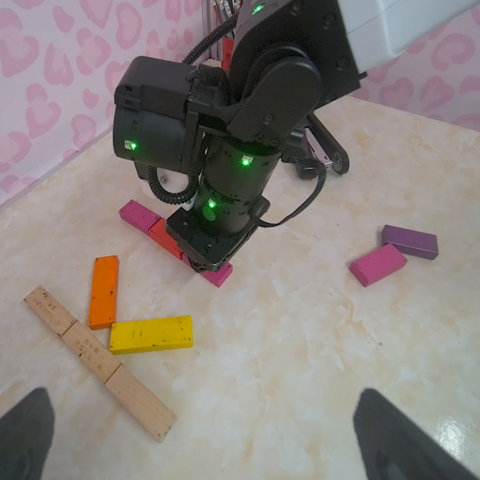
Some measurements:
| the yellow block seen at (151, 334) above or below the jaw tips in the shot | Above |
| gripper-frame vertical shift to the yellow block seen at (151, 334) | Down: 0.165 m |
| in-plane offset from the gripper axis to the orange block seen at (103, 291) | Left: 0.122 m, then down: 0.149 m |
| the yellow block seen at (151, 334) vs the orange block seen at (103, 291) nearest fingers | The yellow block |
